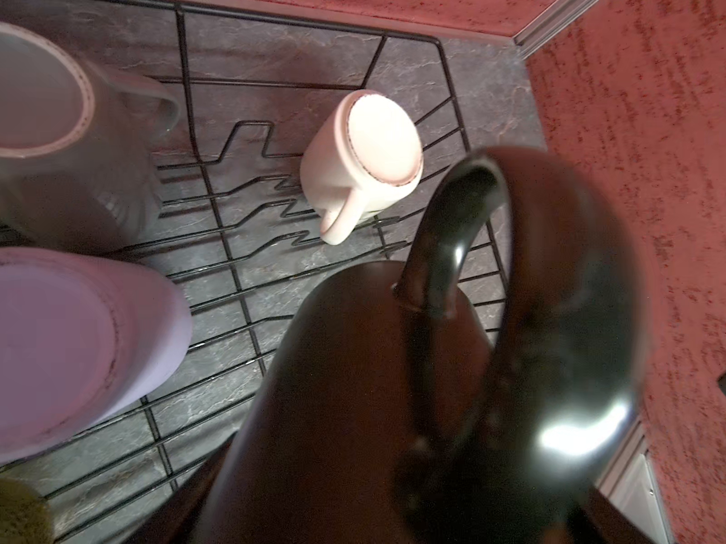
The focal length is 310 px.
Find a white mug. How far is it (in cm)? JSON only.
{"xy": [362, 163], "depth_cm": 21.9}
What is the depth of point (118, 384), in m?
0.11
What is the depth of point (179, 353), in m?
0.20
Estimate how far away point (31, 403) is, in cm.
9.3
